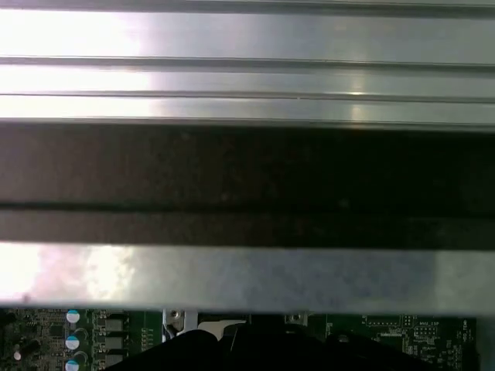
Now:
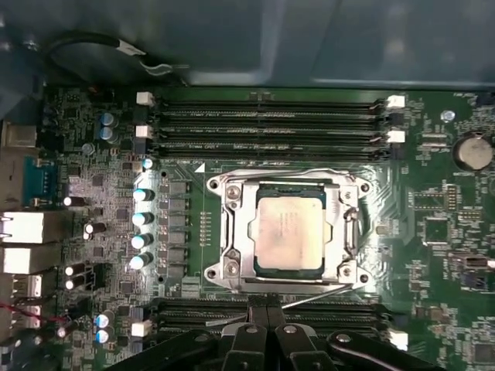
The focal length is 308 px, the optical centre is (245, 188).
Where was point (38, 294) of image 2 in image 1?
out of view
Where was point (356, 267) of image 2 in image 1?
out of view
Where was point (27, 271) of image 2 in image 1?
out of view
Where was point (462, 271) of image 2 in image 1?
out of view
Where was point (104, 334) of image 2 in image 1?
out of view
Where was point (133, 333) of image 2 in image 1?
out of view
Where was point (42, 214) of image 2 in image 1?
out of view
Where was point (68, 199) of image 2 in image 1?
out of view
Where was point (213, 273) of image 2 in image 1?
out of view
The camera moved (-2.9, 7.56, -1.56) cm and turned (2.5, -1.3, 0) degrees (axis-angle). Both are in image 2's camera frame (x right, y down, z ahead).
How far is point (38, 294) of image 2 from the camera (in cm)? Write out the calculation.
Match in image 1: out of view, so can't triangulate
Depth by eye: about 17.7 cm
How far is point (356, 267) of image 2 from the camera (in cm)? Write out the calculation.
Match in image 1: out of view, so can't triangulate
Depth by eye: about 18.4 cm
